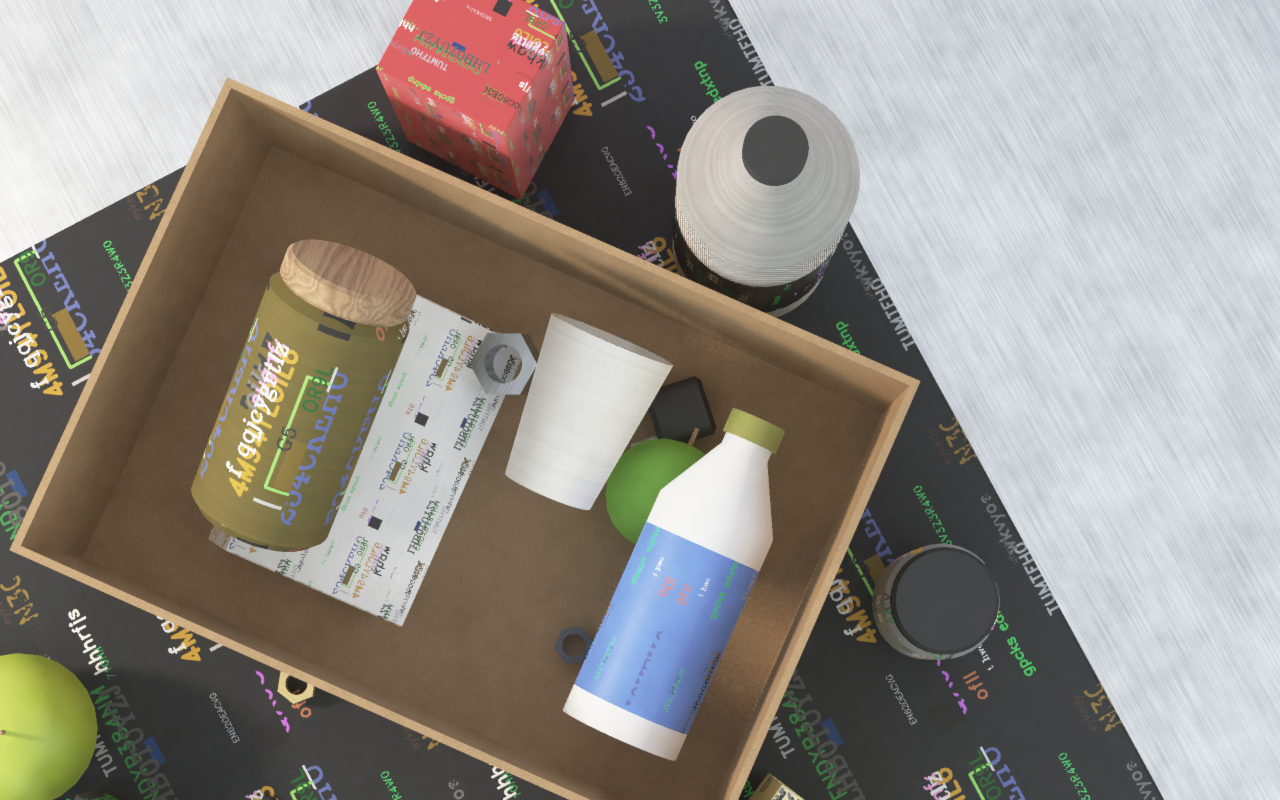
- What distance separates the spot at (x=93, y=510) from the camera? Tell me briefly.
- Depth: 5.3 feet.
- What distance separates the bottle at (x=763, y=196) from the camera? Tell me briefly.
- Depth: 4.6 feet.
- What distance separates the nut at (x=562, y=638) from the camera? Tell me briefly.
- Depth: 5.4 feet.
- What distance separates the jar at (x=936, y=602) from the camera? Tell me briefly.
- Depth: 5.1 feet.
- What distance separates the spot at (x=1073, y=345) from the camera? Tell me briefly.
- Depth: 8.2 feet.
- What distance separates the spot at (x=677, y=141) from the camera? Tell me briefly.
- Depth: 5.5 feet.
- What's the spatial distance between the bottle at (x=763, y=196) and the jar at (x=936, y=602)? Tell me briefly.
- They're about 0.9 feet apart.
